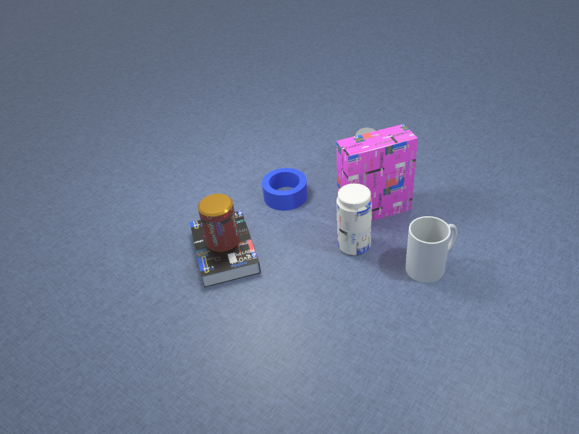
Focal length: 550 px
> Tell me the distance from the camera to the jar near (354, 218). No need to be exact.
Around 1.1 metres.
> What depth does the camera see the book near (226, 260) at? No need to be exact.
The book near (226, 260) sits about 1.2 metres away.
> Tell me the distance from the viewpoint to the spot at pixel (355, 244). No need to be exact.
Roughly 1.2 metres.
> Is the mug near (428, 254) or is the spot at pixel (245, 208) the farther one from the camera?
The spot at pixel (245, 208) lies farther out.
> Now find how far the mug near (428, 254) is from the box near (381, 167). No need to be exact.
approx 0.2 metres
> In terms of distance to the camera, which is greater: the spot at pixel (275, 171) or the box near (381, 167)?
the spot at pixel (275, 171)
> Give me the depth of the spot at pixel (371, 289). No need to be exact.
That's 1.1 metres.
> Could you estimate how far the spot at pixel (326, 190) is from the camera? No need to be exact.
1.4 metres, roughly.
